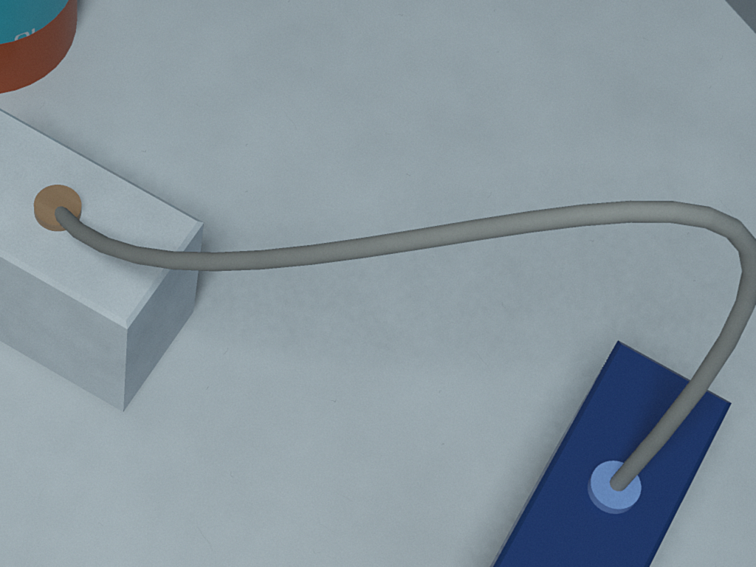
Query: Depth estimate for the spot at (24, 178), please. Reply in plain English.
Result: Along the camera's viewing axis, the spot at (24, 178) is 753 millimetres out.
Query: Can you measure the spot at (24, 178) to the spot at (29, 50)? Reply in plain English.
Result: The spot at (24, 178) and the spot at (29, 50) are 117 millimetres apart.
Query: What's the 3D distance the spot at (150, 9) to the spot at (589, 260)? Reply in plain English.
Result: The Euclidean distance from the spot at (150, 9) to the spot at (589, 260) measures 245 millimetres.
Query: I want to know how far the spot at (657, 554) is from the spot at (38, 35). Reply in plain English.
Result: Between the spot at (657, 554) and the spot at (38, 35), the distance is 362 millimetres.
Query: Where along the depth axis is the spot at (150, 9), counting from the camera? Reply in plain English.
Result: Looking through the camera, the spot at (150, 9) is about 903 millimetres away.
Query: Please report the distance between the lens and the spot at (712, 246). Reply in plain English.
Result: The distance between the lens and the spot at (712, 246) is 885 millimetres.
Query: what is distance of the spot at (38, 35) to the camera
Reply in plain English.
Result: Looking through the camera, the spot at (38, 35) is about 844 millimetres away.
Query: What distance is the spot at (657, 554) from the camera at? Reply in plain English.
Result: In this image, the depth of the spot at (657, 554) is roughly 807 millimetres.
